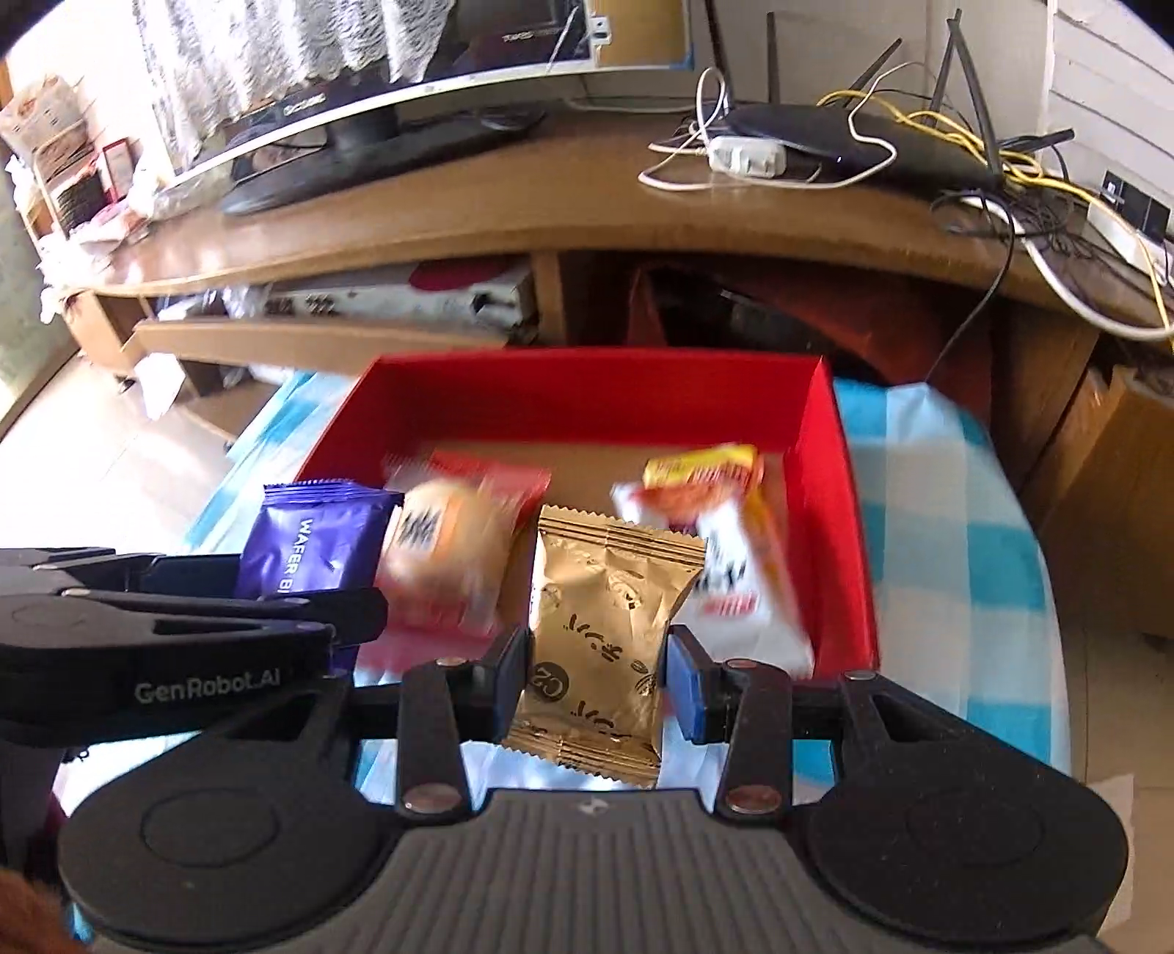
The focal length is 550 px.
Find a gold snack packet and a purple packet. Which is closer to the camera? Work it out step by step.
Gold snack packet: at (602, 632), depth: about 13.4 cm
Purple packet: at (316, 544), depth: about 17.9 cm
Comparison: 13.4 < 17.9
Answer: gold snack packet
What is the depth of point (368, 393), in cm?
31.9
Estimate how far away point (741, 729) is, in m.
0.073
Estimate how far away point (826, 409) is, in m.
0.261
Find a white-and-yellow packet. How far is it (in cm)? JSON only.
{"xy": [727, 544], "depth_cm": 22.2}
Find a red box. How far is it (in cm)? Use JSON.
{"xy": [588, 397], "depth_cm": 32.5}
